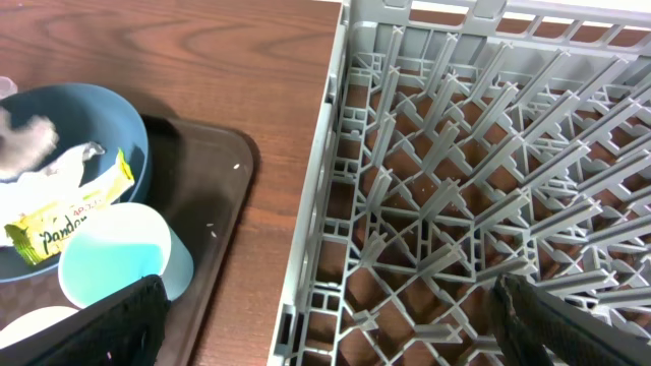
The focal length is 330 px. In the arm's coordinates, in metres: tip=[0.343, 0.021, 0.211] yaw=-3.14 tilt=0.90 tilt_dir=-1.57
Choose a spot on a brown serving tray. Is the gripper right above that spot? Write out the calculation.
Brown serving tray: pixel (201, 157)
Spot straight below the gripper: (323, 334)
Gap right in the picture ≈ -0.136 m
Gap up in the picture ≈ 0.177 m
Picture right, in the arm's axes = (cos(yaw), sin(yaw)) = (cos(-3.14), sin(-3.14)) = (-1.000, -0.002)
Picture up, in the arm's axes = (-sin(yaw), cos(yaw)) = (0.002, -1.000)
Move = gap right × picture right + gap up × picture up = -0.136 × (-1.000, -0.002) + 0.177 × (0.002, -1.000) = (0.136, -0.177) m
New position = tip + move = (0.343, 0.021) + (0.136, -0.177) = (0.479, -0.156) m
Distance to move = √(0.136² + (-0.177)²) = 0.223 m
Lined up (within 0.02 m)? 0.223 ≥ 0.02, so no
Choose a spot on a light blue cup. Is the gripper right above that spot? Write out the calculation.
Light blue cup: pixel (125, 247)
Spot straight below the gripper: (323, 334)
Gap right in the picture ≈ -0.163 m
Gap up in the picture ≈ 0.061 m
Picture right, in the arm's axes = (cos(yaw), sin(yaw)) = (cos(-3.14), sin(-3.14)) = (-1.000, -0.002)
Picture up, in the arm's axes = (-sin(yaw), cos(yaw)) = (0.002, -1.000)
Move = gap right × picture right + gap up × picture up = -0.163 × (-1.000, -0.002) + 0.061 × (0.002, -1.000) = (0.163, -0.061) m
New position = tip + move = (0.343, 0.021) + (0.163, -0.061) = (0.506, -0.040) m
Distance to move = √(0.163² + (-0.061)²) = 0.174 m
Lined up (within 0.02 m)? 0.174 ≥ 0.02, so no
